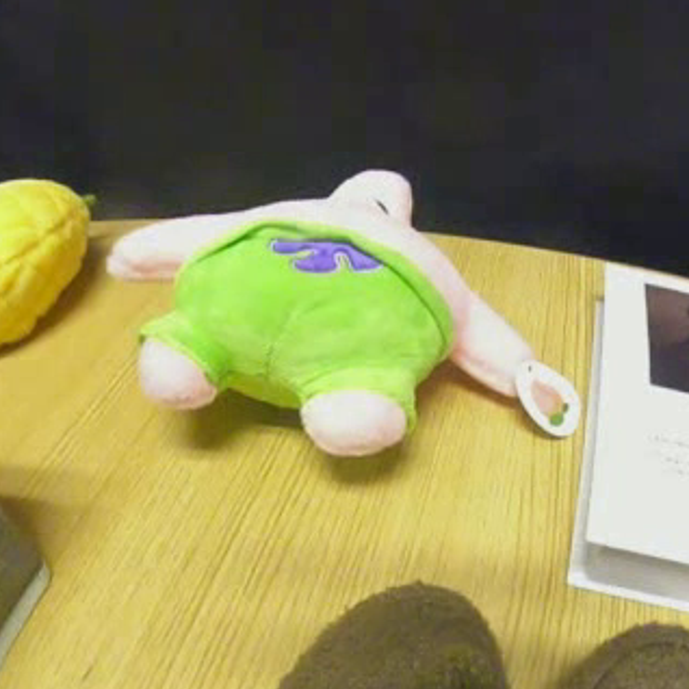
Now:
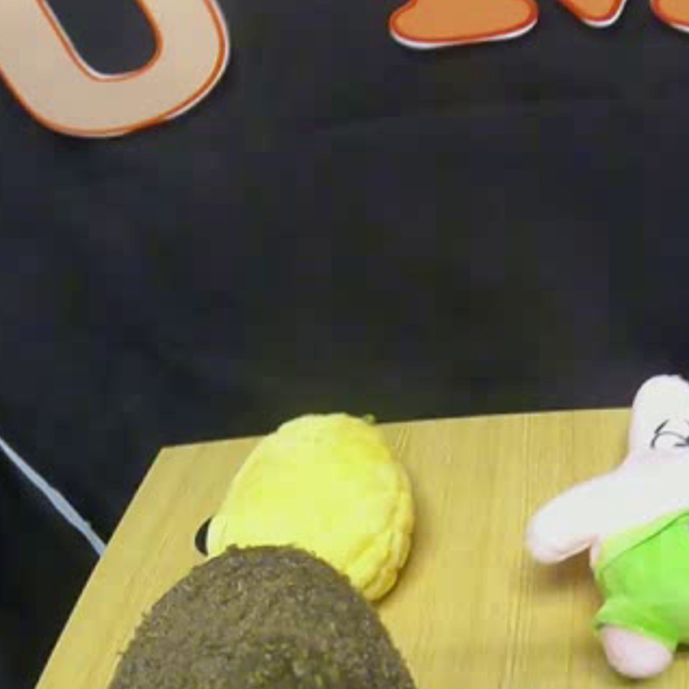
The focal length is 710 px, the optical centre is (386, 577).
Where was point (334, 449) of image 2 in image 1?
[12, 200]
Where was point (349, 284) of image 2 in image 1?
[138, 92]
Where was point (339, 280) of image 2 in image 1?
[130, 87]
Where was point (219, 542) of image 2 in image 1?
out of view
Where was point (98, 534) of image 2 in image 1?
out of view
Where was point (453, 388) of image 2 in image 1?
[213, 206]
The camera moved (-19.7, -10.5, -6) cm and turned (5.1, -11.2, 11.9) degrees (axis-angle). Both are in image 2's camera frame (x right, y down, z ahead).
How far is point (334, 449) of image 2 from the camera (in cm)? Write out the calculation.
Same point in image 1: (12, 200)
Lens distortion: too large to triangulate
Estimated depth: about 51.5 cm
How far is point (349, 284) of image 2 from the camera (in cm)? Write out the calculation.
Same point in image 1: (138, 92)
Lens distortion: too large to triangulate
Estimated depth: about 64.4 cm
